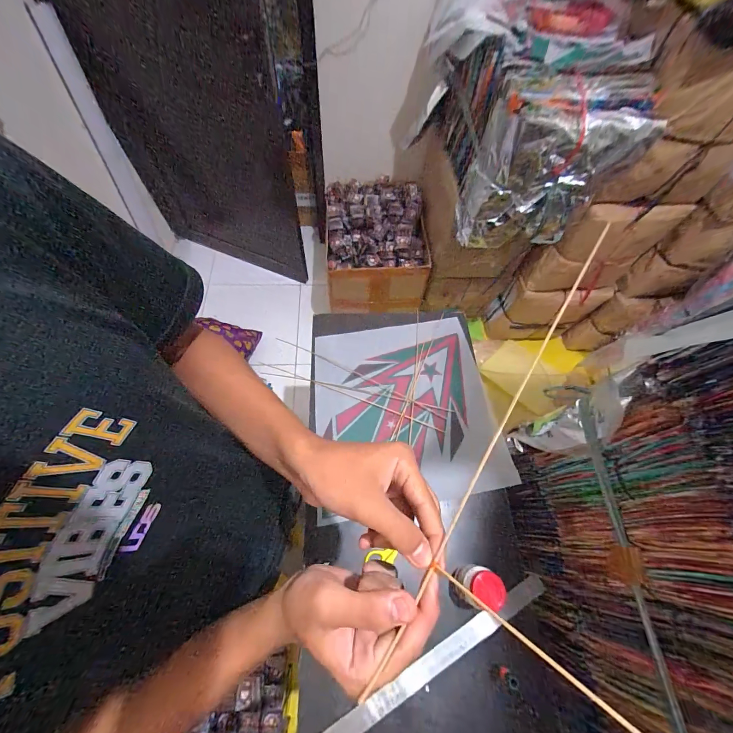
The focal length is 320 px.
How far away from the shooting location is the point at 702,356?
0.361 meters

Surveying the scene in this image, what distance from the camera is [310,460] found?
0.259 m

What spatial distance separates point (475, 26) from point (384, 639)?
1318 millimetres

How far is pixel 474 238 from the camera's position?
3.460ft

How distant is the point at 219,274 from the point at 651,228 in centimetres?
190.7

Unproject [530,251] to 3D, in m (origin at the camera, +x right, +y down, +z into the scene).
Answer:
(0.624, -0.438, 1.200)

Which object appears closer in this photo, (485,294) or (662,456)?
(662,456)

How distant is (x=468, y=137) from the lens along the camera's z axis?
103.2 cm

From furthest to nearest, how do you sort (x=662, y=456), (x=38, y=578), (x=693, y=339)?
(x=662, y=456) > (x=693, y=339) > (x=38, y=578)

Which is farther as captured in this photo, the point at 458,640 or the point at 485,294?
the point at 485,294

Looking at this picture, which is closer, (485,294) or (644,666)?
(644,666)

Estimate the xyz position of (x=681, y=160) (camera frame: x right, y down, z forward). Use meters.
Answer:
(0.880, -0.576, 0.881)

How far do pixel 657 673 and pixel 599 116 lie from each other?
42.14 inches

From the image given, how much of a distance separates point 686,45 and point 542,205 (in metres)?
0.388

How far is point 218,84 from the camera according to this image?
3.652 ft

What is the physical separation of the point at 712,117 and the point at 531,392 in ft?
3.083

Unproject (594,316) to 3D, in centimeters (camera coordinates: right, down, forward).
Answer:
(106.9, -23.6, 147.5)

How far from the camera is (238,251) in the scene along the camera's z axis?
5.798ft

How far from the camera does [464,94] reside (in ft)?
3.318

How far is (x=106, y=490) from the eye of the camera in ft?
0.616

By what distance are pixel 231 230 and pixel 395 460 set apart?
5.859 ft

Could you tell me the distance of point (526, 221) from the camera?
98.7 cm

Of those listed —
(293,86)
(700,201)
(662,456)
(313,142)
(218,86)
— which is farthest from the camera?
(313,142)
